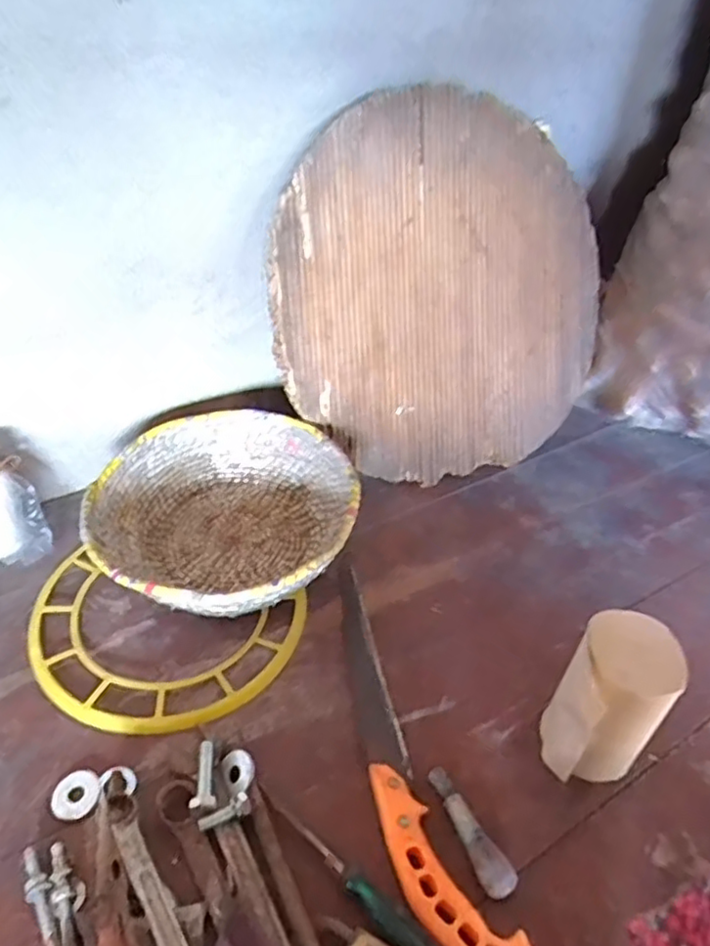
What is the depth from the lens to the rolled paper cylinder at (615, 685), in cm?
50.9
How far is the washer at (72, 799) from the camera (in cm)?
49.3
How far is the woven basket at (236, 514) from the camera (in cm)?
65.8
